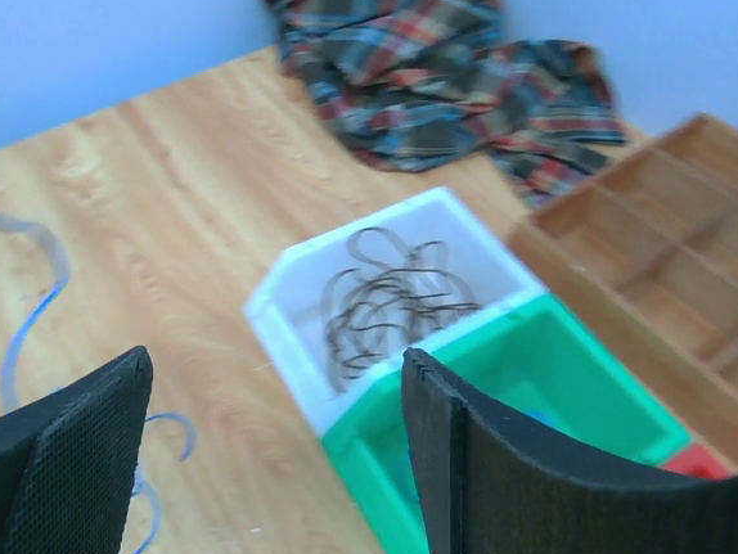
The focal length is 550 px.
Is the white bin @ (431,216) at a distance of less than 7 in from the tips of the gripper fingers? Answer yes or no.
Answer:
no
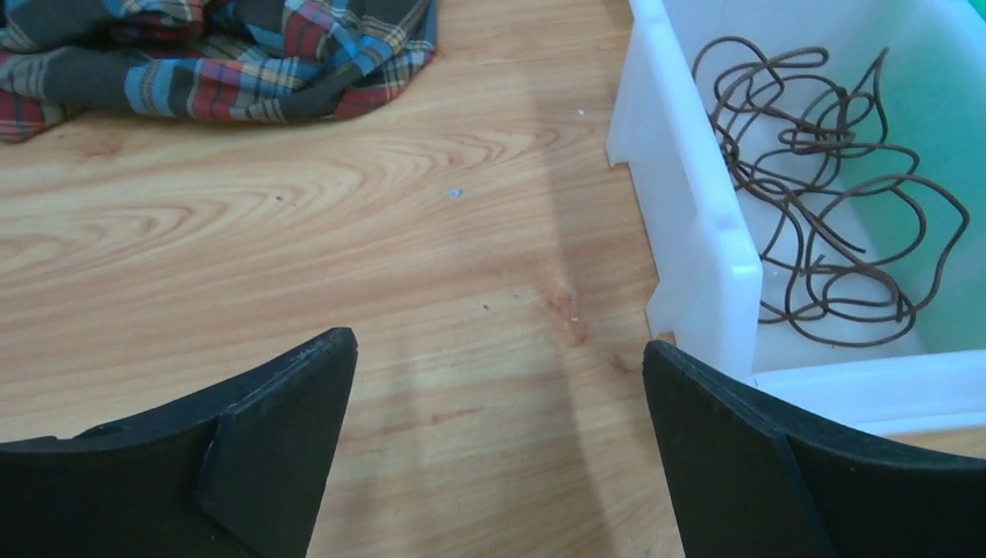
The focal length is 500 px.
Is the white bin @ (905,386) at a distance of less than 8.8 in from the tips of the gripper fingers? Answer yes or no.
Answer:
yes
